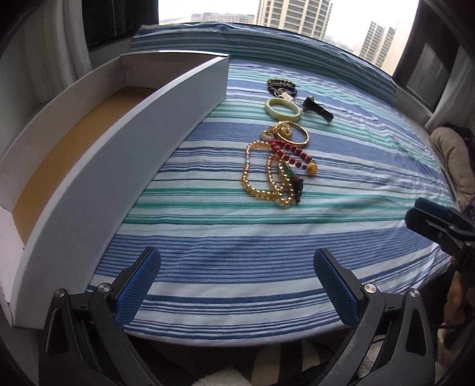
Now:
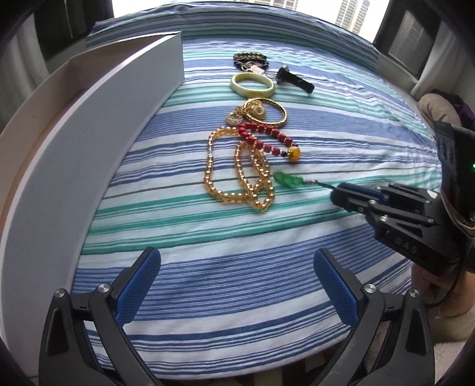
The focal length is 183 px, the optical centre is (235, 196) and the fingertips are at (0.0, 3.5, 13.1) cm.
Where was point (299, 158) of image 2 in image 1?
[316, 173]
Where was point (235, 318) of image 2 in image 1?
[256, 288]
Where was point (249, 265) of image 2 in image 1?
[271, 246]
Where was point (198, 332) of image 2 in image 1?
[222, 296]
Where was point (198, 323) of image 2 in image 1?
[223, 288]
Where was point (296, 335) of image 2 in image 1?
[303, 311]
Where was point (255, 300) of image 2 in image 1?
[273, 275]
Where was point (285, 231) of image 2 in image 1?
[301, 225]
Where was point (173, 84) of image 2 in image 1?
[217, 99]
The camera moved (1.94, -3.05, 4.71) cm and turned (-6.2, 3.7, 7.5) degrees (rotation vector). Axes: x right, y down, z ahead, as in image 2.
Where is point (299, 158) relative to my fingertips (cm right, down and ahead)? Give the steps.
Same point in image 1: (316, 173)
Lens distortion: too large to triangulate
Estimated depth ≈ 20.4 cm
Right of the camera ≈ 7.5 cm
Down from the camera ≈ -4.5 cm
Offset = (right, down, depth) − fingertips = (7.5, -4.5, 20.4) − (0.0, 3.5, 13.1) = (7.5, -8.0, 7.3) cm
Between the fingers? no
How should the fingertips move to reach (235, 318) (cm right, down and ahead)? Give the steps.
Same point in image 1: (256, 288)
Lens distortion: too large to triangulate
Estimated depth ≈ 12.5 cm
Right of the camera ≈ 0.0 cm
Down from the camera ≈ 10.0 cm
Offset = (right, down, depth) − fingertips = (0.0, 10.0, 12.5) − (0.0, 3.5, 13.1) = (0.0, 6.5, -0.6) cm
Between the fingers? no
